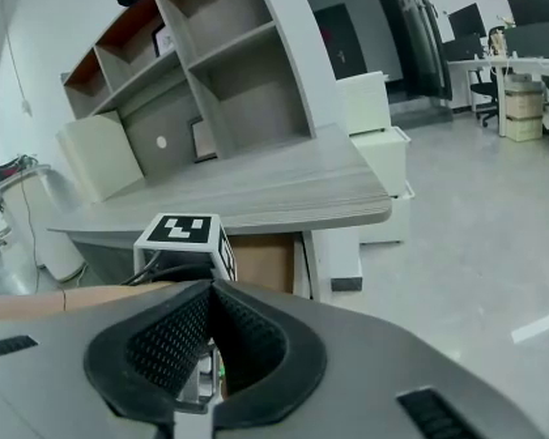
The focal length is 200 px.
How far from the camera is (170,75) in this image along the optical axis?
18.48 inches

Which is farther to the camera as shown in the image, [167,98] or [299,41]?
[167,98]

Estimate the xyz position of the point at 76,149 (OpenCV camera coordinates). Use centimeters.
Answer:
(-66.2, -21.7, 42.3)

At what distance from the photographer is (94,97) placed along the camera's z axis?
0.532m

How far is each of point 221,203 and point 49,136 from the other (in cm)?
159.9

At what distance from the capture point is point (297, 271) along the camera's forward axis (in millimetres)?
259

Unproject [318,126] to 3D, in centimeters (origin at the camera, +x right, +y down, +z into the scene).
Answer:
(13.7, -26.2, 54.2)

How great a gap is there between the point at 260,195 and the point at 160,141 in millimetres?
627

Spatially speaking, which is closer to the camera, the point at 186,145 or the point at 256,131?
the point at 256,131

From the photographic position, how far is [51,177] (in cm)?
94.0

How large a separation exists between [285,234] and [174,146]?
57.1 cm

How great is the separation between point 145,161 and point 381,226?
1167mm

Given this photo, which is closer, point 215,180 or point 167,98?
point 215,180

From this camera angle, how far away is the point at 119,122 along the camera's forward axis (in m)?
0.577

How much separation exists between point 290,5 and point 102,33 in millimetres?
598

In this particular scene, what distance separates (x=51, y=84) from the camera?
48.5 centimetres

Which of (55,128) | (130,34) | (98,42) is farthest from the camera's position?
(55,128)

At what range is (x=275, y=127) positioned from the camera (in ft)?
1.835

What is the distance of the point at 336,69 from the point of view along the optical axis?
3.607m

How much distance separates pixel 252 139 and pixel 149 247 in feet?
1.748

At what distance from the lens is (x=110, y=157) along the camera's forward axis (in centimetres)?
56.0

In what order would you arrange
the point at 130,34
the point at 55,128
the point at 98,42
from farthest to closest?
the point at 55,128
the point at 130,34
the point at 98,42

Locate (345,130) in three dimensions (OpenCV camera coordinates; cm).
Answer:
(21.5, -24.6, 53.9)
